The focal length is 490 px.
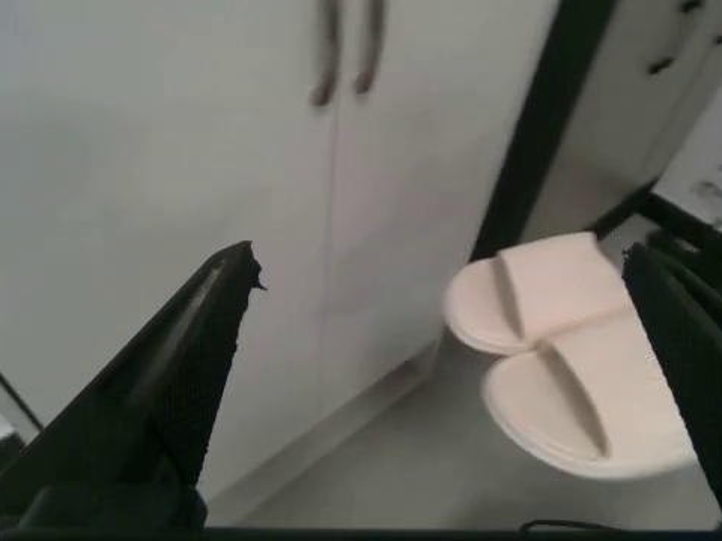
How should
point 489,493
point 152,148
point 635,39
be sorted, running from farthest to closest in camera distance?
1. point 489,493
2. point 635,39
3. point 152,148

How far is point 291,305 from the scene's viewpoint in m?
0.311

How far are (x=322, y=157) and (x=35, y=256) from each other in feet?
0.465

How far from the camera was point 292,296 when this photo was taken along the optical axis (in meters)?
0.308

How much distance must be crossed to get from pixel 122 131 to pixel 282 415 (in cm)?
23.5

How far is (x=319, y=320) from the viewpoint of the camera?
33.9 centimetres

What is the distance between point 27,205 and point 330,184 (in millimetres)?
146

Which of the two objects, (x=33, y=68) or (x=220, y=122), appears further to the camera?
(x=220, y=122)

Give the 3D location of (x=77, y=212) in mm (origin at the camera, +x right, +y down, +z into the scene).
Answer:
(-110, -22, 199)

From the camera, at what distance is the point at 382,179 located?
31.7 centimetres

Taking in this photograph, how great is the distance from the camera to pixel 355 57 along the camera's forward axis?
262 millimetres

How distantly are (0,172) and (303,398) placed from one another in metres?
0.249

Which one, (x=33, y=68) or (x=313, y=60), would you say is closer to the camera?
(x=33, y=68)

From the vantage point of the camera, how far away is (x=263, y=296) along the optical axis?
0.292 meters

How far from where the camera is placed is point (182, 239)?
0.778 feet

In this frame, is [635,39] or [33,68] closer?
[33,68]

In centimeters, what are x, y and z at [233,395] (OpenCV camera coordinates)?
(-8.0, 7.9, 31.5)

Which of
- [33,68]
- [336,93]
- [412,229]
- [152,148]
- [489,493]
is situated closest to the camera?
[33,68]

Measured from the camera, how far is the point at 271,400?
34.6cm

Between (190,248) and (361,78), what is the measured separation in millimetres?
128

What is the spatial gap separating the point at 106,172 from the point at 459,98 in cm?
23.3

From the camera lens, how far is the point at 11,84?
16.8 cm

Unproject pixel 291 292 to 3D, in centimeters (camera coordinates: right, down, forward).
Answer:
(-4.3, 1.3, 30.5)
